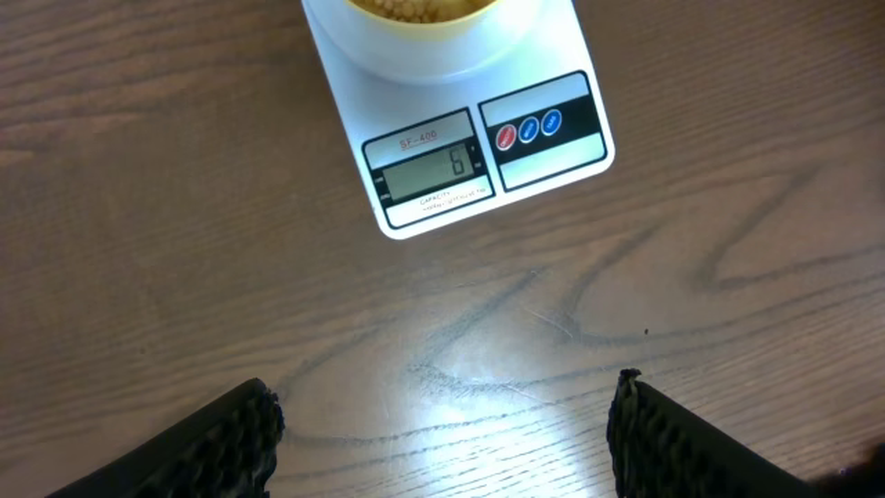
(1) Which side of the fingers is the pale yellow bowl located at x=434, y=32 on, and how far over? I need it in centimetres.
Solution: left by 0.5
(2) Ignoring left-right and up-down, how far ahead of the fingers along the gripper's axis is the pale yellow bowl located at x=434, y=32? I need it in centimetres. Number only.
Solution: 16.8
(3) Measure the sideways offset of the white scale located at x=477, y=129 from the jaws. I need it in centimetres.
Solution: right by 1.9
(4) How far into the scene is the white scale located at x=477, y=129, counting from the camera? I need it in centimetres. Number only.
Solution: 26.7
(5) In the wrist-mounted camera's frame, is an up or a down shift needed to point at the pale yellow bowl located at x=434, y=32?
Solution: up
